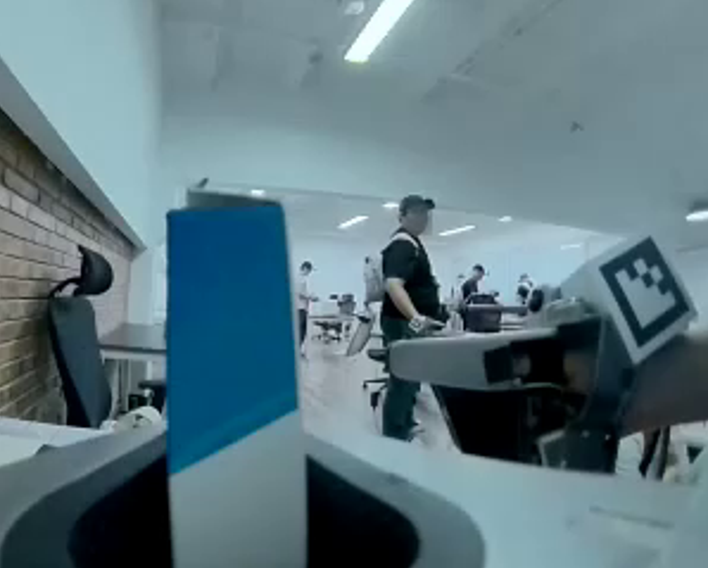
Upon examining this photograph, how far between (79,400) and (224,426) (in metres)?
1.144

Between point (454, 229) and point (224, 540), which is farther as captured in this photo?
point (454, 229)

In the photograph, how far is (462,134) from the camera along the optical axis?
13.490 feet

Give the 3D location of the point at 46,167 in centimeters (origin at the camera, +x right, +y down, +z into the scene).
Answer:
(-94.2, -36.4, 80.5)

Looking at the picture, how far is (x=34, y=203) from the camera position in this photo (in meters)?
0.760

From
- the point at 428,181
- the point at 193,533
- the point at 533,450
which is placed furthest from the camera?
the point at 428,181

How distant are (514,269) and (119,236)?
4801mm

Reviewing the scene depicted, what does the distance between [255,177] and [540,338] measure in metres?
3.238

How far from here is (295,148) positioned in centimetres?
329.3

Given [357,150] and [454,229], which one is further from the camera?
[454,229]

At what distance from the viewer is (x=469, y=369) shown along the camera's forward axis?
0.740 feet

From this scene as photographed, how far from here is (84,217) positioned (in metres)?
1.266

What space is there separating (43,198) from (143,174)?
1403 mm

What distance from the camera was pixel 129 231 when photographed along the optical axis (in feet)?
6.322

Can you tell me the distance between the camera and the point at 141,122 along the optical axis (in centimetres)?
177.8

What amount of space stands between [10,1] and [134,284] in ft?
8.977

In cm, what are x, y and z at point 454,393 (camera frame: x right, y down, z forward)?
(7.1, 7.4, 25.5)

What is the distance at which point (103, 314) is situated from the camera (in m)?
1.806

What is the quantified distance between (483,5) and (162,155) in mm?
2934

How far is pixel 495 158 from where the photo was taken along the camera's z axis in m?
4.317

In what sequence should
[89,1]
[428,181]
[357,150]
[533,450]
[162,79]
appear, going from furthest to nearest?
1. [428,181]
2. [357,150]
3. [162,79]
4. [89,1]
5. [533,450]

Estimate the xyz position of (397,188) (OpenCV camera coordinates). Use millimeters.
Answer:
(478, -968, 3773)

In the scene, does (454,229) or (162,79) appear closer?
(162,79)
